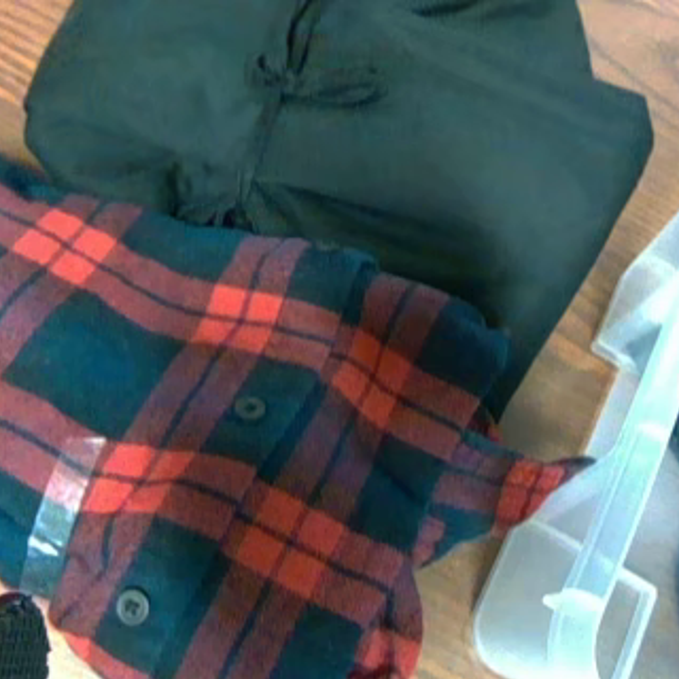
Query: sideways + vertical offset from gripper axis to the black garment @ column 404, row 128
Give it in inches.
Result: 0.9 right / 1.5 up
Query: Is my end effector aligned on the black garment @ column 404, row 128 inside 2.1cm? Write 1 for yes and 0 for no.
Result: 0
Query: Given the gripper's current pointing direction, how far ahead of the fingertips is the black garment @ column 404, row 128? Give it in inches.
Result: 10.8
